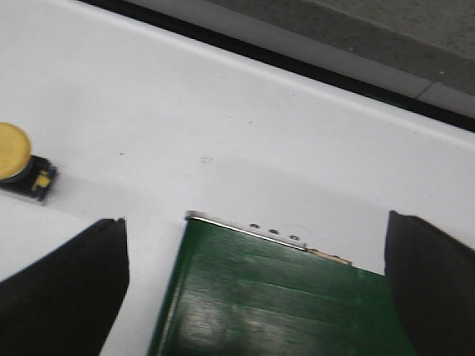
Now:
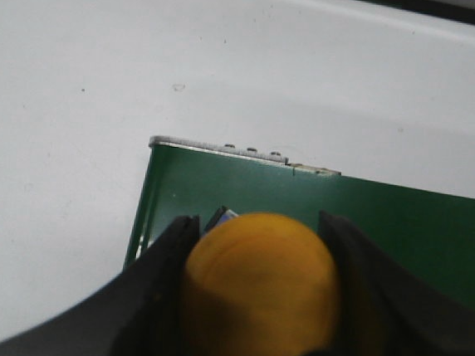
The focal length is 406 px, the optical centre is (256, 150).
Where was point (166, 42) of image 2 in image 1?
[199, 118]
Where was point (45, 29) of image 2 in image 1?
[93, 96]
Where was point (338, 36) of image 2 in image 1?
[350, 128]
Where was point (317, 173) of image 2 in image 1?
[331, 260]
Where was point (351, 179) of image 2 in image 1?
[360, 270]
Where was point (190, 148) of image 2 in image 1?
[221, 225]
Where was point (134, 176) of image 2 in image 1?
[158, 239]
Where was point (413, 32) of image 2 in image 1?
[415, 132]
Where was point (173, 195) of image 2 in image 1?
[203, 268]
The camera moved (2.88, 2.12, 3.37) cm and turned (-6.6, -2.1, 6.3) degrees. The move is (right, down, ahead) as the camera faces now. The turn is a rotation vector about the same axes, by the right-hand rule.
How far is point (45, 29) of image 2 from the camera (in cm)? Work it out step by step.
Same point in image 1: (93, 96)
Lens distortion: small
Corrected for the turn = (93, 96) rotated by (6.6, 2.1, -6.3) degrees = (100, 66)
Parallax in x = 100 - 45 = 55 px
Pixels from centre = 100 - 256 = -156 px
Depth = (focal length × move right - pixels from centre × move ahead) / parallax = (406 × 2.88 - (-156) × 3.37) / 55 = (1169.28 - (-525.72)) / 55 = 1695 / 55 = 30.8 cm
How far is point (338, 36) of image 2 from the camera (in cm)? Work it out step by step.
Same point in image 1: (350, 128)
Lens distortion: small
Corrected for the turn = (350, 128) rotated by (6.6, 2.1, -6.3) degrees = (362, 69)
Parallax in y = 69 - 36 = 33 px
Pixels from centre = 69 - 150 = -81 px
Depth = (focal length × move down - pixels from centre × move ahead) / parallax = (406 × 2.12 - (-81) × 3.37) / 33 = (860.72 - (-272.97)) / 33 = 1133.69 / 33 = 34.4 cm
